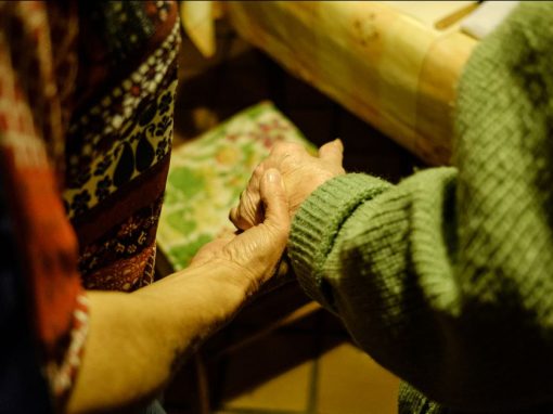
<question>Work out whether the spot at (448, 47) or the green floral cushion is the more distant one. Reply in plain English.</question>
<answer>Between the spot at (448, 47) and the green floral cushion, the more distant from the lens is the green floral cushion.</answer>
<question>Depth-wise, which is further back, the spot at (418, 65) or the spot at (383, 325)? Reply in plain English.</question>
<answer>Measured from the camera, the farther of the spot at (418, 65) and the spot at (383, 325) is the spot at (418, 65).</answer>
<question>what depth is the spot at (50, 327) at
[cm] Reply in plain English.</question>
<answer>The range from the camera to the spot at (50, 327) is 68.7 centimeters.</answer>
<question>Based on this photo, what's the distance between the spot at (50, 327) and the spot at (383, 325)? [cm] Reply in plain English.</question>
<answer>The real-world distance between the spot at (50, 327) and the spot at (383, 325) is approximately 31.0 centimeters.</answer>
